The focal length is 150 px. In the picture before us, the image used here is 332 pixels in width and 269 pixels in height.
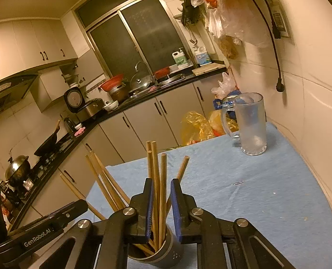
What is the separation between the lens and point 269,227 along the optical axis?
17.8 cm

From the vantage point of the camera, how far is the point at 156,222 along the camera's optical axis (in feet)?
0.51

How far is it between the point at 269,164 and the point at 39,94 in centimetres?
196.3

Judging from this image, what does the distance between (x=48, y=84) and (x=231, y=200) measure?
1834 millimetres

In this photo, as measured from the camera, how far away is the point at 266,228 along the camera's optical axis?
0.18 m

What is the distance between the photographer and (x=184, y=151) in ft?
1.62

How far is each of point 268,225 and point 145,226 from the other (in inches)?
10.09

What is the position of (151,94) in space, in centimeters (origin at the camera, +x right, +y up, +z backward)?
(-12.9, 38.1, -134.2)

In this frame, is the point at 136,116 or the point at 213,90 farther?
the point at 136,116

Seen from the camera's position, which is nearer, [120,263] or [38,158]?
[120,263]

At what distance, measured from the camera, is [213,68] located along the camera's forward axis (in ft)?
3.90

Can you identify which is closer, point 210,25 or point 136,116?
point 210,25

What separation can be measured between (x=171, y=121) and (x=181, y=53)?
888 mm

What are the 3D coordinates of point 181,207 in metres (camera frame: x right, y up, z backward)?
(0.010, -0.046, -0.084)

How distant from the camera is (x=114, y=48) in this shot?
1.67 metres

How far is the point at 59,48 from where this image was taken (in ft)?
4.22

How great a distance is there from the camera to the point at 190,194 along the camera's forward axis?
33.2 cm

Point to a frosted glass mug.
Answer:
(250, 123)

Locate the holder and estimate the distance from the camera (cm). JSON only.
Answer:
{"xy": [168, 252], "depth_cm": 16.4}
